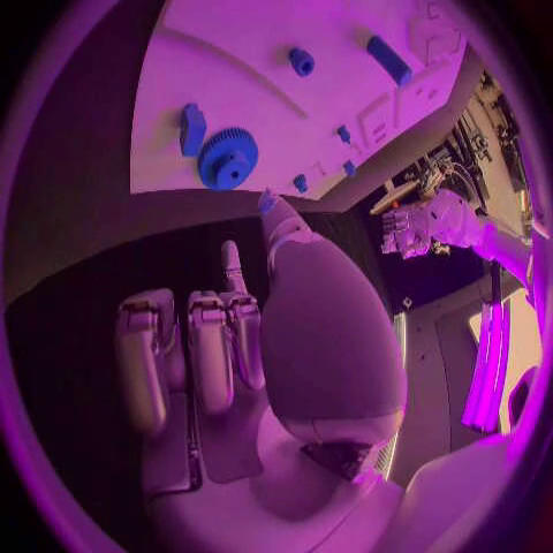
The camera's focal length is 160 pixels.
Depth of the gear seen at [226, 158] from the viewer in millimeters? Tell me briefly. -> Maybe 115 millimeters.
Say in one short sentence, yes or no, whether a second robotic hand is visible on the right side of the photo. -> Yes, a second robotic hand is visible on the right.
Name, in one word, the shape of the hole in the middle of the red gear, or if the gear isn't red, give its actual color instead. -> Blue
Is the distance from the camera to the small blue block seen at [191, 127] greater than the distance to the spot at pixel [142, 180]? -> No
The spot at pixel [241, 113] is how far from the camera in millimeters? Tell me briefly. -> Depth: 96 millimeters.
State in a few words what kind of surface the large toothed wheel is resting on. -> A pale board with recessed shapes
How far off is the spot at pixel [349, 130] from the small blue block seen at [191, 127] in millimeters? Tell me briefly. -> I'd say 213 millimeters.
